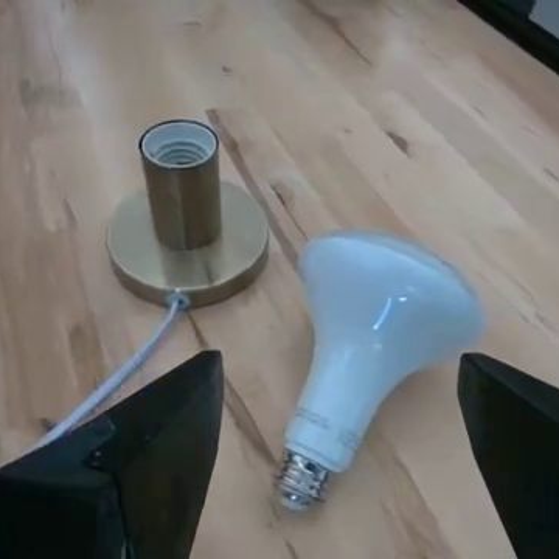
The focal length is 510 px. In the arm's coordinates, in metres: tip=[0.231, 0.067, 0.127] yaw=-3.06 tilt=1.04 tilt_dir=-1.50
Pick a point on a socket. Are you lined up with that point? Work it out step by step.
Socket: pixel (179, 156)
Spot straight below the gripper: (315, 531)
Error right in the image ≈ -0.069 m
Error up in the image ≈ 0.154 m
Image right, in the arm's axes = (cos(yaw), sin(yaw)) = (cos(-3.06), sin(-3.06)) = (-0.997, -0.082)
Image up, in the arm's axes = (-sin(yaw), cos(yaw)) = (0.082, -0.997)
Move = error right × image right + error up × image up = -0.069 × (-0.997, -0.082) + 0.154 × (0.082, -0.997) = (0.081, -0.148) m
Goal = tip + move = (0.231, 0.067) + (0.081, -0.148) = (0.312, -0.081) m
Distance to move = √(0.081² + (-0.148)²) = 0.169 m
Lined up (within 0.02 m)? 0.169 ≥ 0.02, so no
